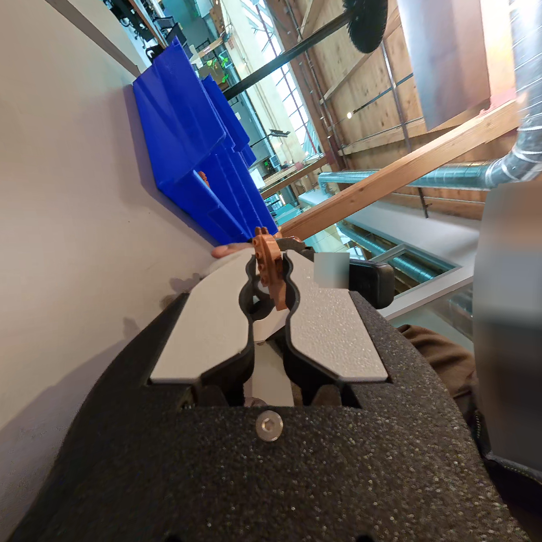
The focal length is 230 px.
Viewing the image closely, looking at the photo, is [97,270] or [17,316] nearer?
[17,316]

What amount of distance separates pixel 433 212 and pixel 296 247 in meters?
4.25

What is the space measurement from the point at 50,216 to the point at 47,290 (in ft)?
0.16

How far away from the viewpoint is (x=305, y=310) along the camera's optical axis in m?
0.09

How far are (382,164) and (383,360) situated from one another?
17.964 ft

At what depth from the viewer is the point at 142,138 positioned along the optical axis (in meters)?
0.31

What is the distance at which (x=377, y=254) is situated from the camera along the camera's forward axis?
4187 millimetres

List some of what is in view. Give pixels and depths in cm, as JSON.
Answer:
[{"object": "orange lego assembly", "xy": [271, 281], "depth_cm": 13.8}, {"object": "blue bin", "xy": [182, 141], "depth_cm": 27.6}, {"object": "beige table", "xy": [73, 234], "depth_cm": 13.3}]

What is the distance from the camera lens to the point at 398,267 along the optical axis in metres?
3.95

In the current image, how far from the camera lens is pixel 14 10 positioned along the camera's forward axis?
186 mm

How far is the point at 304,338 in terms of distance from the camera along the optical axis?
75mm

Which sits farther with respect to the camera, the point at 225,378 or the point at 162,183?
the point at 162,183

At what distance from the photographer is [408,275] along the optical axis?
160.00 inches

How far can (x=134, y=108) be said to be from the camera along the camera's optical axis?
1.094 feet

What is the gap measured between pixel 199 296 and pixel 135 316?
0.08m

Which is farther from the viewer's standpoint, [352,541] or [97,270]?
[97,270]

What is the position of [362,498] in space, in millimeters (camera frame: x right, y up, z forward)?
(16, -40, 40)

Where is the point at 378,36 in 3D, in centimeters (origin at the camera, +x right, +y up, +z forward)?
(59.1, 129.5, 125.5)
